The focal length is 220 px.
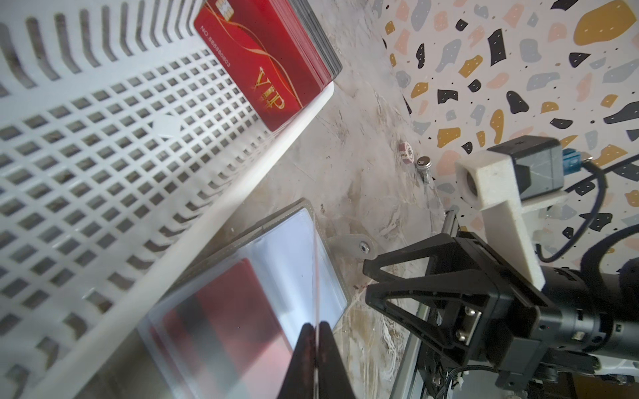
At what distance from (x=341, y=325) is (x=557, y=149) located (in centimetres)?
19.5

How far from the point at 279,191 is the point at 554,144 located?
7.04 inches

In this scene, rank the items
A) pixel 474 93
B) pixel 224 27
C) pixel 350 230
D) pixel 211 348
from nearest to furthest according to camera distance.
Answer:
pixel 211 348, pixel 224 27, pixel 350 230, pixel 474 93

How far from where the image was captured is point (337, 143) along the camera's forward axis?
0.268 m

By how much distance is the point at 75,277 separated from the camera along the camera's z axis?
98 millimetres

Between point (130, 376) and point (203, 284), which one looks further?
point (203, 284)

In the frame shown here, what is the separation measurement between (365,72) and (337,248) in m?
0.289

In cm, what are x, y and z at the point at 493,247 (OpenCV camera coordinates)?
(14.0, 3.0, 17.7)

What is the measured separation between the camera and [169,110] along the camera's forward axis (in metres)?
0.137

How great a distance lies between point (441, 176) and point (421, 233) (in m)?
0.255

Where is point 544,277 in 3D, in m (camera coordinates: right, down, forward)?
(0.167, 0.048, 0.163)

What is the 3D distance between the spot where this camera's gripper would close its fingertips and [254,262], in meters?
0.075

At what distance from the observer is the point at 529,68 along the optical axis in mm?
424

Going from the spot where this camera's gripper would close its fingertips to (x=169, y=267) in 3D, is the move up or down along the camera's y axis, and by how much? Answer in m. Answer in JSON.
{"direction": "up", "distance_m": 0.028}

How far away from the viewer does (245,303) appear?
0.148 meters

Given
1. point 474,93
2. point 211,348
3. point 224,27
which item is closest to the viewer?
point 211,348

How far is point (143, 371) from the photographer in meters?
0.108

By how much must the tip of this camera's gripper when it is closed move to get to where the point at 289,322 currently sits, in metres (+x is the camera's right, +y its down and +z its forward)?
(-0.020, 0.029, 0.071)

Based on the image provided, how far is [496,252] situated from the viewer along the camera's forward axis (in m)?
0.176

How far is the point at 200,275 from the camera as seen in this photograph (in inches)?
5.26

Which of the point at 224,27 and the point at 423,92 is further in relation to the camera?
the point at 423,92

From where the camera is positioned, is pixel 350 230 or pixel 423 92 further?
pixel 423 92

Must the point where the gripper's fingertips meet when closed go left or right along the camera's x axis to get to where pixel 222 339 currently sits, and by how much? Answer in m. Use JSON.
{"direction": "left", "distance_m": 0.056}

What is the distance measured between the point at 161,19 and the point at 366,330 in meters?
0.285

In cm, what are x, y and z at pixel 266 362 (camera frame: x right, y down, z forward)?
(-3.3, 9.7, 15.0)

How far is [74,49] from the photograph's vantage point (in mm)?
106

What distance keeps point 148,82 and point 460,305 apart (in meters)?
0.241
